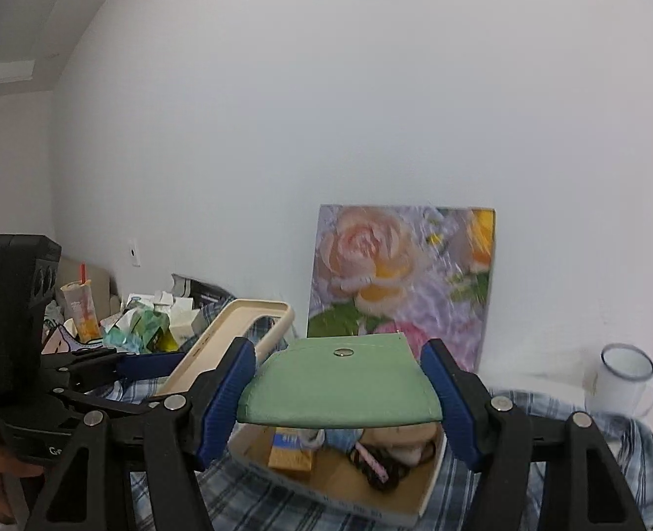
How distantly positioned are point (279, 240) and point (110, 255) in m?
1.037

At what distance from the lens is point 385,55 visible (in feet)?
1.398

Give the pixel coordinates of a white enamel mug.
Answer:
(624, 380)

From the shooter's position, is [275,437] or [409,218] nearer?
[275,437]

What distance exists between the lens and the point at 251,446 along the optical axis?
34.8cm

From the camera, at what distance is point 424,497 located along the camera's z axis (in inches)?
9.21

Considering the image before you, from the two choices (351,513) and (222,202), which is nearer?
(351,513)

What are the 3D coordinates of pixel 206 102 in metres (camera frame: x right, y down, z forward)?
(-0.305, -0.409, 0.640)

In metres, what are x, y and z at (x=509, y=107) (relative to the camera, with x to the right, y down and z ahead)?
(0.282, -0.245, 0.359)

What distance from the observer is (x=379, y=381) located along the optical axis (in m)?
0.105

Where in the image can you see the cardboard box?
(336,491)

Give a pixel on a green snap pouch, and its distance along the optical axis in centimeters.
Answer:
[340, 386], 10.4 centimeters

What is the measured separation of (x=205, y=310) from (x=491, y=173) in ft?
2.098

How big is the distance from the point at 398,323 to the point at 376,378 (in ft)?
1.174

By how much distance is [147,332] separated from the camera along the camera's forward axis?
1.717ft

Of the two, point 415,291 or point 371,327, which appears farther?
point 371,327

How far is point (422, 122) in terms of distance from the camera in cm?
43.4

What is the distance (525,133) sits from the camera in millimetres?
358

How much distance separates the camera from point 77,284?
551 mm

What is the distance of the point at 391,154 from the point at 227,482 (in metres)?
0.545
